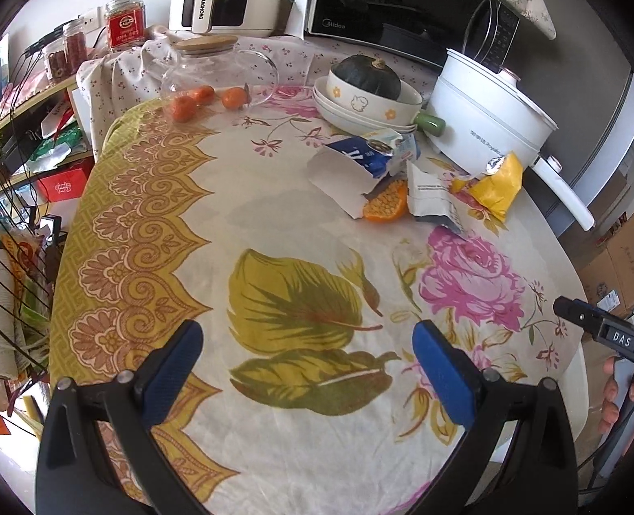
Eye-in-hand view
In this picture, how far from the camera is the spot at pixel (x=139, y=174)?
0.222 m
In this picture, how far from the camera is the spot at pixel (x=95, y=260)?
0.161 m
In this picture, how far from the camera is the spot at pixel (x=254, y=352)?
0.159 m
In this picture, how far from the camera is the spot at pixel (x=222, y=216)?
0.214 m
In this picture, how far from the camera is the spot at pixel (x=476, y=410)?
0.056 m
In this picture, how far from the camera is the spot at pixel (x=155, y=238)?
0.187 m
